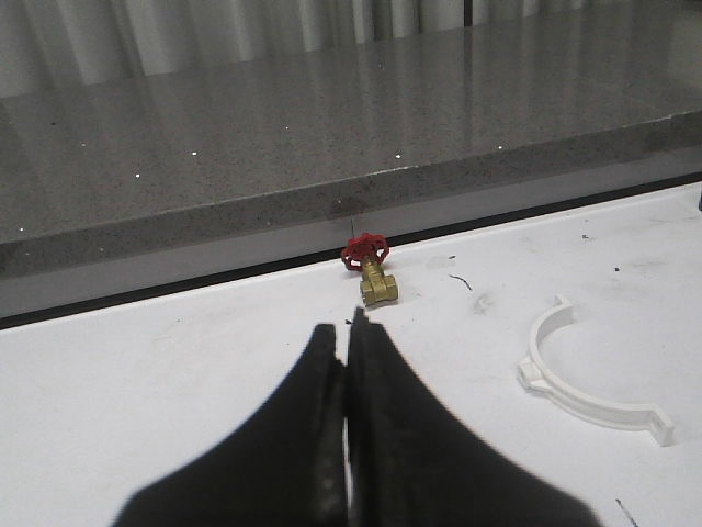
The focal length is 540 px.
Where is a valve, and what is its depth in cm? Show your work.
Location: (366, 251)
Endpoints: (361, 235), (375, 302)
Size in the image = sqrt((375 - 361)**2 + (302 - 235)**2) = 68 px
Actual size ~ 7.2 cm
Depth = focal length * actual size / size in the image = 540 * 7.2 / 68 = 57.2 cm
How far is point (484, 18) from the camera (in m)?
1.15
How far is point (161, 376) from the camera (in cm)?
47.9
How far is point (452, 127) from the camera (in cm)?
65.2
